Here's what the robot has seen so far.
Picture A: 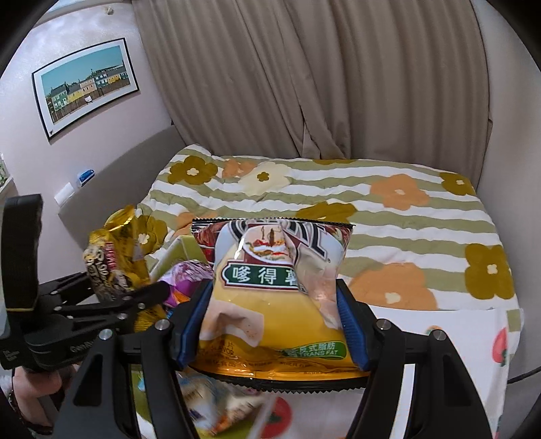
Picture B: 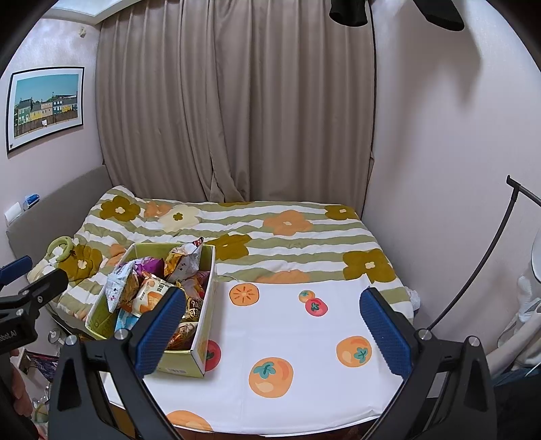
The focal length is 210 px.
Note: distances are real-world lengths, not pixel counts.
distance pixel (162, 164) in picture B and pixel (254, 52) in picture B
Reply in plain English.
They're about 45.7 inches apart.
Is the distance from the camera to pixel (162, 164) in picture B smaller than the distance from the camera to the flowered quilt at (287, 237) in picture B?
No
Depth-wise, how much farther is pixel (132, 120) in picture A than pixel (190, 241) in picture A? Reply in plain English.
by 28.8 inches
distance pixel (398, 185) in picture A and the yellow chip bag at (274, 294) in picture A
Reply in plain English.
About 41.2 inches, straight-line.
